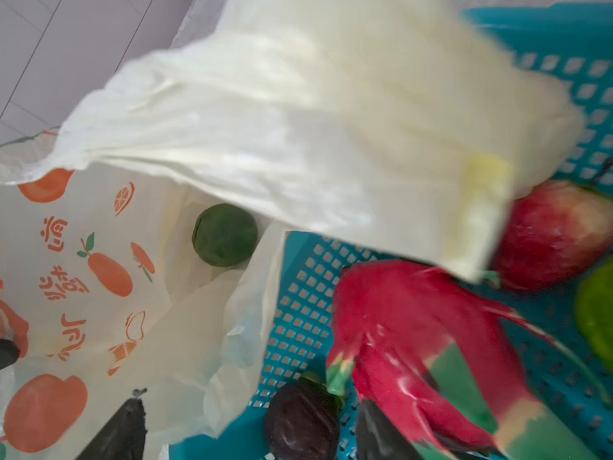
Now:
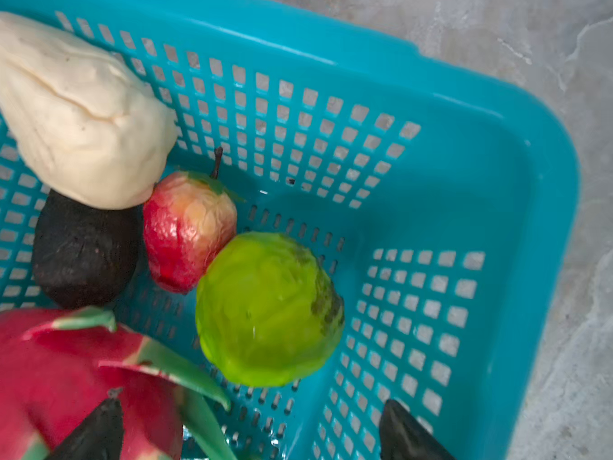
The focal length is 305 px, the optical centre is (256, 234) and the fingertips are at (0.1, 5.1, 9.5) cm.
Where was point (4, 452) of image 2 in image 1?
[429, 342]
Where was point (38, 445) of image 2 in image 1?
[455, 344]
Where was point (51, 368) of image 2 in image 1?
[447, 299]
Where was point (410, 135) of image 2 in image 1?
out of view
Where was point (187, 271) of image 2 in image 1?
[553, 268]
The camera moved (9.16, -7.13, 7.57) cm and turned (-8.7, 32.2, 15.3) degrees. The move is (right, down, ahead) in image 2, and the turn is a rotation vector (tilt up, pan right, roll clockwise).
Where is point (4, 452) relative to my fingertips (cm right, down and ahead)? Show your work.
Match in image 1: (429, 342)
Lens distortion: small
Corrected for the turn = (429, 342) rotated by (8.7, -32.2, -15.3) degrees = (254, 260)
Disparity in x = 254 - 4 = 250 px
Pixels from centre = 254 - 256 = -2 px
Depth = (focal length · move right - pixels from centre · move ahead) / disparity = (305 · 9.16 - (-2) · 7.57) / 250 = (2793.8 - (-15.14)) / 250 = 2808.94 / 250 = 11.2 cm
Right of the camera ≈ -9.3 cm
Down from the camera ≈ 7.5 cm
From the fingertips = (right, down, depth) - fingertips = (-9.3, 7.5, 11.2) - (0.1, 5.1, 9.5) = (-9.4, 2.4, 1.7) cm
If I closed now, would that point be between the fingertips? no
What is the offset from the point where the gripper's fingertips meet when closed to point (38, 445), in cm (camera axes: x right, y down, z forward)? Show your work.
Match in image 1: (455, 344)
Lens distortion: small
Corrected for the turn = (455, 344) rotated by (8.7, -32.2, -15.3) degrees = (271, 255)
Disparity in x = 271 - 38 = 233 px
Pixels from centre = 271 - 256 = 15 px
Depth = (focal length · move right - pixels from centre · move ahead) / disparity = (305 · 9.16 - 15 · 7.57) / 233 = (2793.8 - 113.55) / 233 = 2680.25 / 233 = 11.5 cm
Right of the camera ≈ -8.2 cm
Down from the camera ≈ 7.4 cm
From the fingertips = (right, down, depth) - fingertips = (-8.2, 7.4, 11.5) - (0.1, 5.1, 9.5) = (-8.3, 2.3, 2.0) cm
If I closed now, would that point be between the fingertips? no
